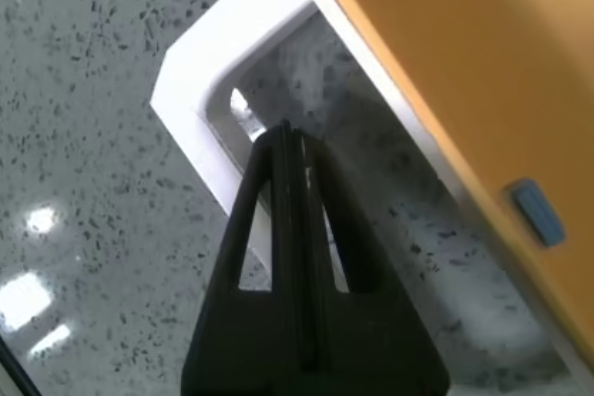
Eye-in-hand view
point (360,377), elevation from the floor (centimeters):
8.7
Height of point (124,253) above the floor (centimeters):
0.0
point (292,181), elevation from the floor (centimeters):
4.9
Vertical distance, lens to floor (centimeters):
14.1
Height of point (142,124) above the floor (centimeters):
0.0
